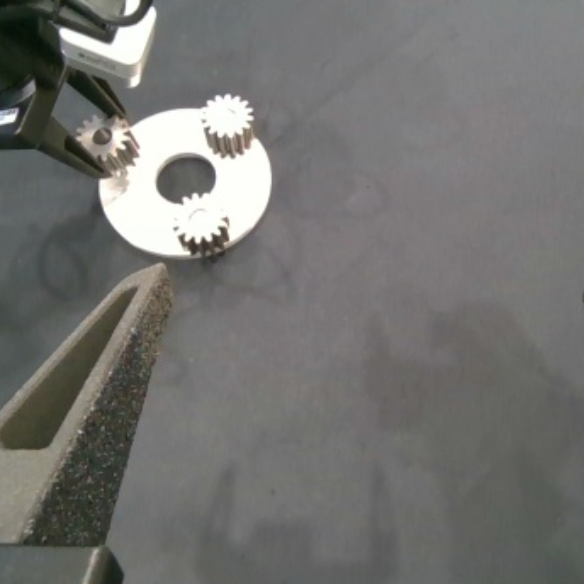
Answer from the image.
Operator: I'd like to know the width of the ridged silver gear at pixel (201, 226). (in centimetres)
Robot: 4.5 centimetres
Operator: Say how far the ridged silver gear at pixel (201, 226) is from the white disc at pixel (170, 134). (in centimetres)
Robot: 10.9 centimetres
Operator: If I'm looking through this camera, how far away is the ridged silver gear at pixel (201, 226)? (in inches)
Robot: 16.0 inches
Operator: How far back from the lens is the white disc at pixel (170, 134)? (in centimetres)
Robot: 46.2 centimetres
